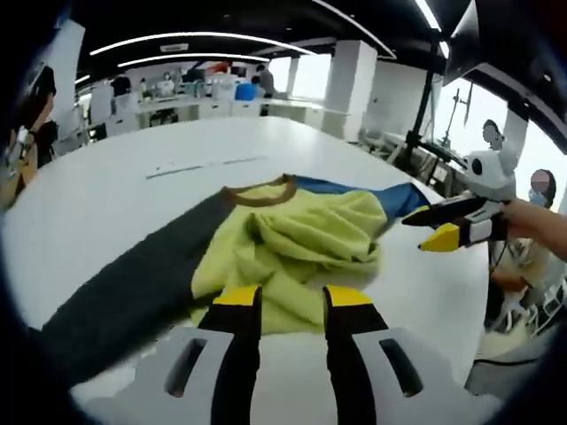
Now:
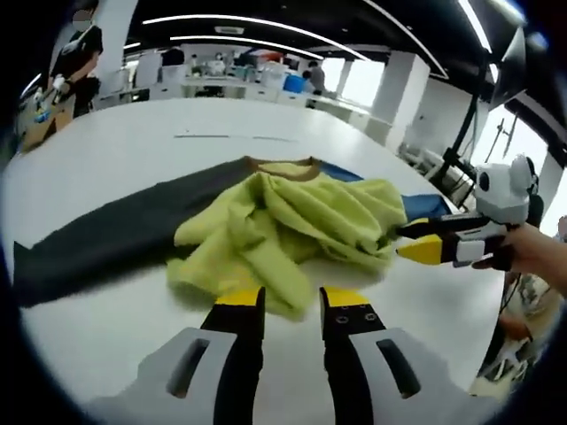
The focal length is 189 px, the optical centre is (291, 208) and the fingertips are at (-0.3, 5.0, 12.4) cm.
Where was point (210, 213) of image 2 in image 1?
[214, 257]
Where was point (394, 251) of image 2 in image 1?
[382, 249]
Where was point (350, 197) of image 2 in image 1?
[338, 217]
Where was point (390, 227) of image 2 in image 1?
[375, 232]
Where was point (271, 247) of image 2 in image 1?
[281, 278]
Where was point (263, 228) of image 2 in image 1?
[270, 264]
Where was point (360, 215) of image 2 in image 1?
[350, 232]
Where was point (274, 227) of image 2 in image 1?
[277, 260]
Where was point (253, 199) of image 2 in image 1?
[251, 237]
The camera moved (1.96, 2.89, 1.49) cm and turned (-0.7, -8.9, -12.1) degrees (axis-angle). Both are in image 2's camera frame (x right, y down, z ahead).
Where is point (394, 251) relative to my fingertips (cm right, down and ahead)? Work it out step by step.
In image 1: (382, 249)
Lens distortion: too large to triangulate
Depth by eye ≈ 20.5 cm
Right of the camera ≈ 12.9 cm
Down from the camera ≈ 5.3 cm
From the fingertips = (right, down, depth) − fingertips = (12.9, 5.3, 20.5) − (-0.3, 5.0, 12.4) = (13.2, 0.3, 8.1) cm
Between the fingers? no
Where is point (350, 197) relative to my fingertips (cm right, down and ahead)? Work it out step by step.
In image 1: (338, 217)
Lens distortion: small
With the camera's turn undone = (338, 217) rotated by (0.7, 8.9, 12.1) degrees = (368, 228)
Shift in y = 228 − 197 = 31 px
Pixels from centre = 228 − 208 = 20 px
Depth = (focal length × move down − pixels from centre × move ahead) ÷ shift = (189 × 2.89 − 20 × 1.49) ÷ 31 = (546.21 − 29.8) ÷ 31 = 516.41 ÷ 31 = 16.7 cm
Right of the camera ≈ 5.4 cm
Down from the camera ≈ -1.1 cm
From the fingertips = (right, down, depth) − fingertips = (5.4, -1.1, 16.7) − (-0.3, 5.0, 12.4) = (5.7, -6.1, 4.3) cm
Between the fingers? no
